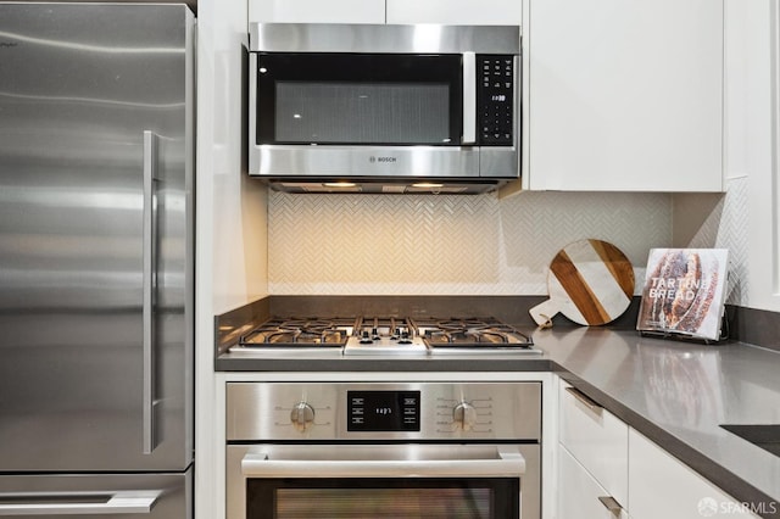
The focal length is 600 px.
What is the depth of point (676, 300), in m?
1.771
